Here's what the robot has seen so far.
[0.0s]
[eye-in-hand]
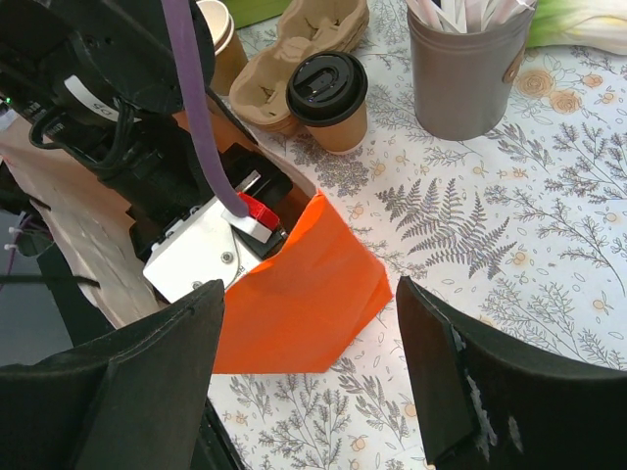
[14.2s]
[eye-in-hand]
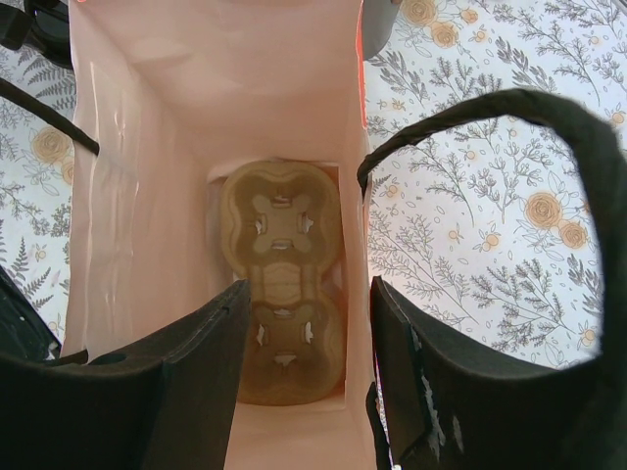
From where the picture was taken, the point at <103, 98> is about 17 centimeters away.
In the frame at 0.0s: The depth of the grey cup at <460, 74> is 35 centimeters.
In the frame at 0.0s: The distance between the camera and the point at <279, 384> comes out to 42 centimeters.
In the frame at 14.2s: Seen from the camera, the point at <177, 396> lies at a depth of 7 centimeters.
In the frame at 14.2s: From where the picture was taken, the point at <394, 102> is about 42 centimeters away.
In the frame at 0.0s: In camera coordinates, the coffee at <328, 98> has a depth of 39 centimeters.
